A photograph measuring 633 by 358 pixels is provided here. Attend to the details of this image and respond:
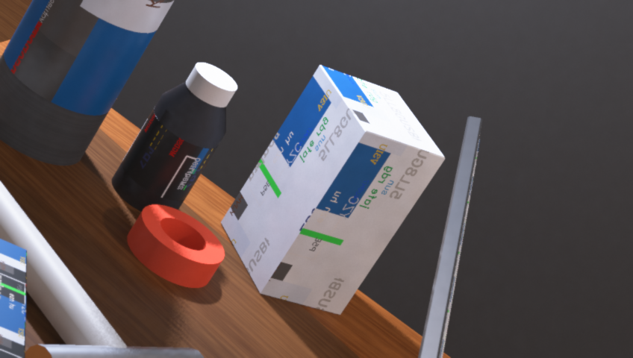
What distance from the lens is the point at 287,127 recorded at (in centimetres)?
123.6

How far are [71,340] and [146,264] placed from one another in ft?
0.48

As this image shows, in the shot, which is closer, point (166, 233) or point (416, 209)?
point (166, 233)

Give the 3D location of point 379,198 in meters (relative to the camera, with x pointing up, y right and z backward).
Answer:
(-0.012, 0.039, -1.204)

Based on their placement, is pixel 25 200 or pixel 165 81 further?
pixel 165 81

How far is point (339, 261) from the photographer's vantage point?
4.011 ft

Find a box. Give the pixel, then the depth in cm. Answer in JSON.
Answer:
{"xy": [331, 191], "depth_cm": 118.6}

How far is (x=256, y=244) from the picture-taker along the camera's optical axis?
1.23 meters

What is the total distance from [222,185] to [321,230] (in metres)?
0.40

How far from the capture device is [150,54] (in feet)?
5.20

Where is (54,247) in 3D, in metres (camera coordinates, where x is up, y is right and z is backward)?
(-0.040, -0.152, -1.120)

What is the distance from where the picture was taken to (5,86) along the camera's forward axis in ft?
3.92

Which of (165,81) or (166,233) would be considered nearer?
(166,233)

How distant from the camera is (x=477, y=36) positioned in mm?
1491

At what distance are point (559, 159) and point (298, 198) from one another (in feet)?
1.14

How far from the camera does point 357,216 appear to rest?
3.957 ft

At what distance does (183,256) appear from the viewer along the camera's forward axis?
1.16 metres

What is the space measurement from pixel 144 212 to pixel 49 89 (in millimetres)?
96
